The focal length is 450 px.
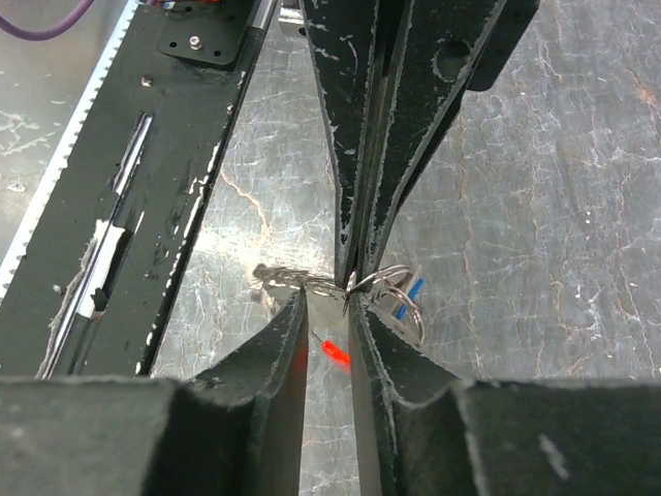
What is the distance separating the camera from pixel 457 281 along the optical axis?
1.076 ft

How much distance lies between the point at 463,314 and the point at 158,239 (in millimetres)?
233

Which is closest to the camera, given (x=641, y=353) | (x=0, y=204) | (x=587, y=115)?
(x=641, y=353)

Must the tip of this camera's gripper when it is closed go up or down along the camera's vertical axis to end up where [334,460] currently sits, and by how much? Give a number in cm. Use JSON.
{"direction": "down", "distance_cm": 12.2}

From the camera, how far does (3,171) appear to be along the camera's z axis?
353 mm

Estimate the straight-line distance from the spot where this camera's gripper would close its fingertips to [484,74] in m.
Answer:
0.093

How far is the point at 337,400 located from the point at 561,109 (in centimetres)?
29.9

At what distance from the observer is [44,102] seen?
37.2cm

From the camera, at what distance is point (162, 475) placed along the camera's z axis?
3.2cm

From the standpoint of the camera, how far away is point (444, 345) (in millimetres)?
314

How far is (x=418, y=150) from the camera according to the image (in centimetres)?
11.7

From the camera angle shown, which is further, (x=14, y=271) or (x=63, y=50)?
(x=63, y=50)

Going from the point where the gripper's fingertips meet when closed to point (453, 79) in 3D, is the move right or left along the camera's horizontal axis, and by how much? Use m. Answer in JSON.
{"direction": "right", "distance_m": 0.030}

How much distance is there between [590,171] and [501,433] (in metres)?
0.386

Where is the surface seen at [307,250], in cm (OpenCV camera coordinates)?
(-1.7, 0.2, 33.5)

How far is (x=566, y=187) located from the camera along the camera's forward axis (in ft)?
1.152

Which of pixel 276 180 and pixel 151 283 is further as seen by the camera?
pixel 276 180

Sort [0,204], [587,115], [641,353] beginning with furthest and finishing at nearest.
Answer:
[587,115]
[0,204]
[641,353]

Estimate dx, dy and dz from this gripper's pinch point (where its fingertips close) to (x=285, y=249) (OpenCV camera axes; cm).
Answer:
(-3.3, -1.6, 18.6)

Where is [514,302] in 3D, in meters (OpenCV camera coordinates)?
(0.134, 0.039, 0.323)

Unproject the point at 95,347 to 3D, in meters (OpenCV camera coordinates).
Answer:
(-0.165, 0.070, 0.313)

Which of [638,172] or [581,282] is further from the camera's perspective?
[638,172]

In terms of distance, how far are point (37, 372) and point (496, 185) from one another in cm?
36.2

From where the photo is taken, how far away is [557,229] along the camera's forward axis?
34.0 cm

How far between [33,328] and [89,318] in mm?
38

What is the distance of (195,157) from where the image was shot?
358 mm

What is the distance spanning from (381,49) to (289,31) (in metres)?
0.331
